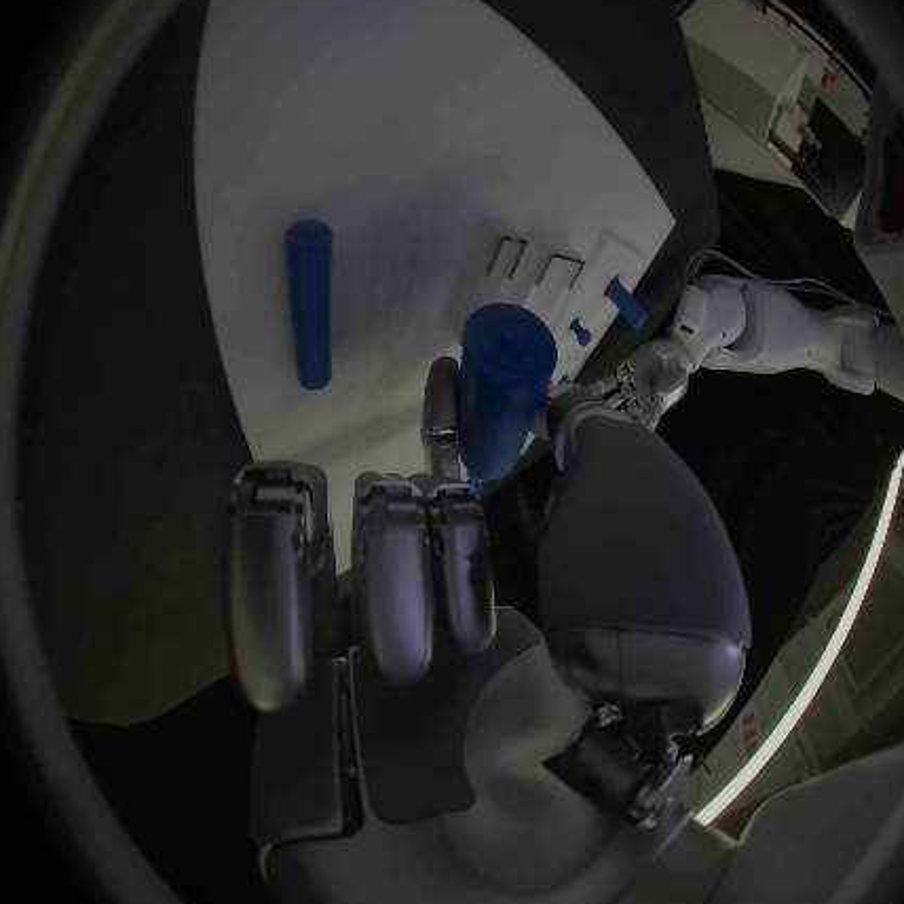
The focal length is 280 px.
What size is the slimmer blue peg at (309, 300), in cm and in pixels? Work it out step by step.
Actual size ≈ 5.3 cm
Edges: (309, 220), (309, 389)
Apparent size = 389 - 220 = 169 px
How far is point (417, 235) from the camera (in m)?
0.103
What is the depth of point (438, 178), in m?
0.091
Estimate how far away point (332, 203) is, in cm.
7.2
